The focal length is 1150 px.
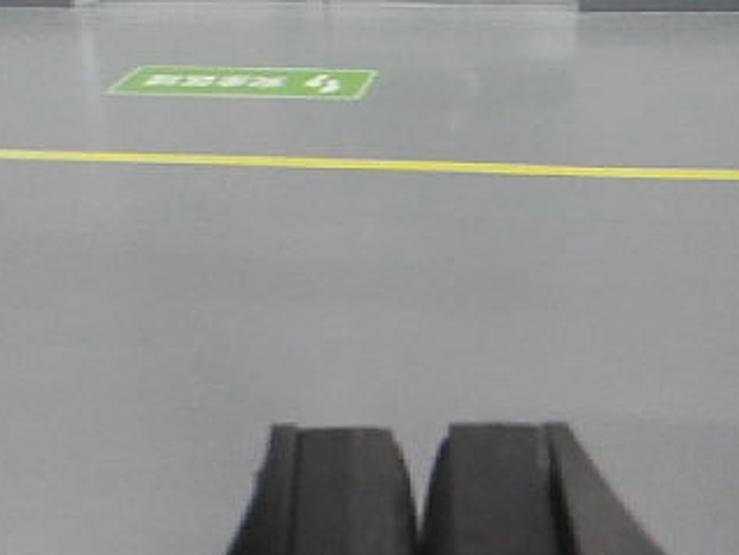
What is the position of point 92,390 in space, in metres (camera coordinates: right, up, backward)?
(-0.435, -0.177, -1.872)

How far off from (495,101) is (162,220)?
101.3cm

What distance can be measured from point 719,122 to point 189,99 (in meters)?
1.403

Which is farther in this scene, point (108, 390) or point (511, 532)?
point (108, 390)

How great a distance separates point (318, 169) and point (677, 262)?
0.894m

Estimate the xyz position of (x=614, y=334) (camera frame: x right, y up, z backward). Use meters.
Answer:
(0.404, -0.095, -1.918)

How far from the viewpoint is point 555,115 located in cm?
288.9

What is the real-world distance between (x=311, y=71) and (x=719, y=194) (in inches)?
54.55

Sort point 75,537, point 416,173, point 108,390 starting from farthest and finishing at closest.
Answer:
point 416,173, point 108,390, point 75,537

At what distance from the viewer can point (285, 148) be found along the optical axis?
2800 millimetres

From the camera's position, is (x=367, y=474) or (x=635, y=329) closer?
(x=367, y=474)

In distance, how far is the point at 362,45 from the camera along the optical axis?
358.5cm

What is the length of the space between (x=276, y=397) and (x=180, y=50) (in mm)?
2099

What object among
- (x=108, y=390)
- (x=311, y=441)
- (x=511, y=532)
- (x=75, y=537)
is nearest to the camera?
(x=511, y=532)

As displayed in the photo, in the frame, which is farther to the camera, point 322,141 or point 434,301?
point 322,141

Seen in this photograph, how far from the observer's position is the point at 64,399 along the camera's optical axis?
1856mm

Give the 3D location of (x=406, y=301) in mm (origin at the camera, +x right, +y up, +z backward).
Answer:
(66, -44, -2064)

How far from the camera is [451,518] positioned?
0.122m

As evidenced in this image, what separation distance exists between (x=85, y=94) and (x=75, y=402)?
1638 millimetres

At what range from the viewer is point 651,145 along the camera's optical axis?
267.0 centimetres

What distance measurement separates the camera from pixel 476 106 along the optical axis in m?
2.998

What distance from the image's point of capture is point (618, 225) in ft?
7.520

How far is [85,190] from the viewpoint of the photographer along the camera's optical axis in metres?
2.632
